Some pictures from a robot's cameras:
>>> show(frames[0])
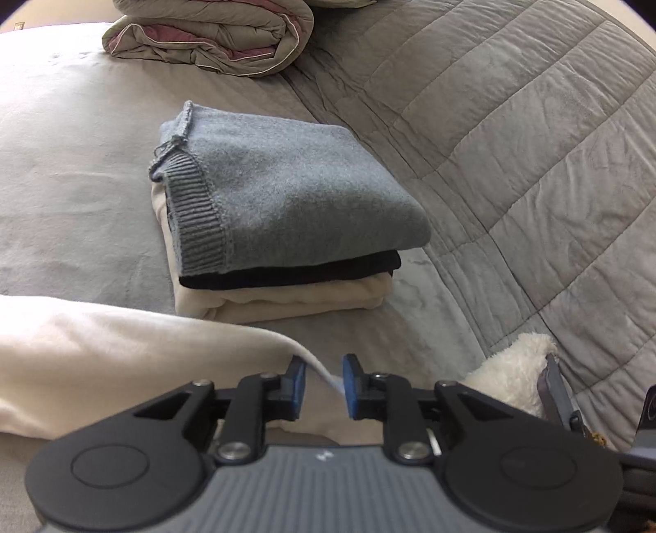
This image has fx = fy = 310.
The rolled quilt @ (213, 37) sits 502 millimeters from the camera.
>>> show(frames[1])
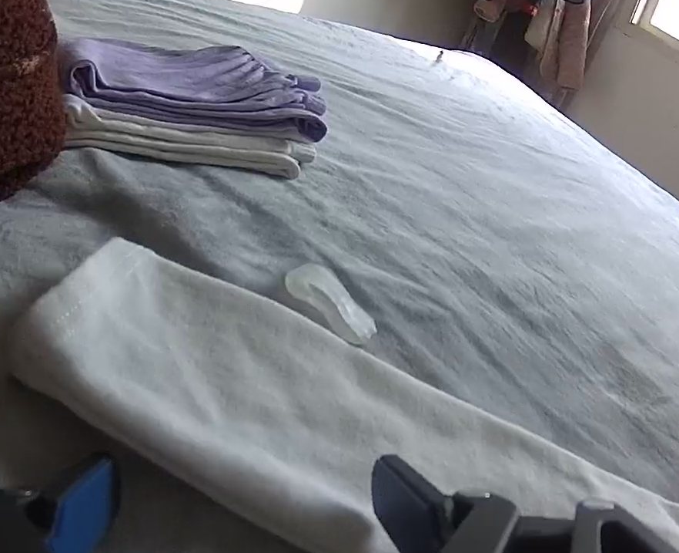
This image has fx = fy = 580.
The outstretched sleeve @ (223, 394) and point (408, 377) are 84 millimeters apart.
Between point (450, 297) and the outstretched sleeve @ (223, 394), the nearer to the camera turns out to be the outstretched sleeve @ (223, 394).
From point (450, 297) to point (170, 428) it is 193 millimeters.
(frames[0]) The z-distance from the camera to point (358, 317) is 302 millimeters.
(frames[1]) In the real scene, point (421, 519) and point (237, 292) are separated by 125 millimeters, point to point.
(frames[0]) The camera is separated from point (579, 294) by 300 millimeters.
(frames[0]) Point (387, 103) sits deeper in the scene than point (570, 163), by 218 millimeters.
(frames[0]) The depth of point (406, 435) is 66 millimeters.
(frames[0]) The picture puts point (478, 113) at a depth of 397 millimeters.
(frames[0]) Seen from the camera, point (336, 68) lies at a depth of 611 millimeters.
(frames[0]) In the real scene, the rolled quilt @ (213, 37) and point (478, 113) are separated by 603 millimeters, point to point.
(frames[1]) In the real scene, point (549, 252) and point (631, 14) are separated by 2333 millimeters, point to point.
